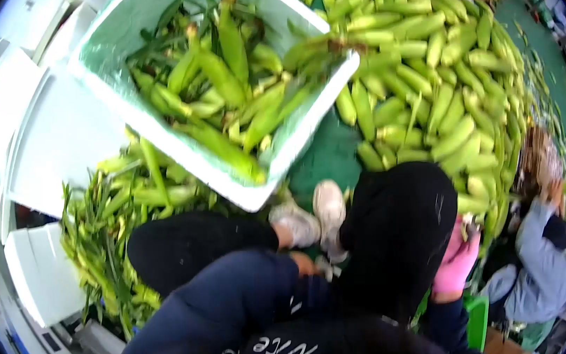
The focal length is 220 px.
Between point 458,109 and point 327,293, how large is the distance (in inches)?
25.18

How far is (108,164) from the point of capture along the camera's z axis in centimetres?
51.1

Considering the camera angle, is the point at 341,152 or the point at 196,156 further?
the point at 341,152

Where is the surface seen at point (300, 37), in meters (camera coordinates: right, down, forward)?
(0.039, -0.309, 0.405)

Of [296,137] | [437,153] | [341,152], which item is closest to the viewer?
[296,137]

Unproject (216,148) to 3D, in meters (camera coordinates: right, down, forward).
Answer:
(-0.148, -0.062, 0.459)

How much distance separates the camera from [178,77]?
460mm

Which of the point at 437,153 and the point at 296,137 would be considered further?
the point at 437,153

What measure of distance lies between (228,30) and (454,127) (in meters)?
0.661

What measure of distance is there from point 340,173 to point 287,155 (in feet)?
1.118

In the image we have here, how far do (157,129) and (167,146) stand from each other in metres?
0.037

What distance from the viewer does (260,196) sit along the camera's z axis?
0.439 meters

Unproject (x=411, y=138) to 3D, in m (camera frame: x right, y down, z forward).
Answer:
(0.412, -0.123, 0.596)

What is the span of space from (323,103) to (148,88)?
0.438 meters

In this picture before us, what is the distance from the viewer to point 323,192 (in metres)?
0.638

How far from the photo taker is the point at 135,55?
43.0cm

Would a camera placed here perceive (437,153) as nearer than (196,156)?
No

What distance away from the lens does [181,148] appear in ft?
1.196

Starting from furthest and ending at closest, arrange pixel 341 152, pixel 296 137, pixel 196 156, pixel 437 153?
pixel 341 152 → pixel 437 153 → pixel 296 137 → pixel 196 156

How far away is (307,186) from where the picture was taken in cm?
72.6

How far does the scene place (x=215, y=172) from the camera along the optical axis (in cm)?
39.4

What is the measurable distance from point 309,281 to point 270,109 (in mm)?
427

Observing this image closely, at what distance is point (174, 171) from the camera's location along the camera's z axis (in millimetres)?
601
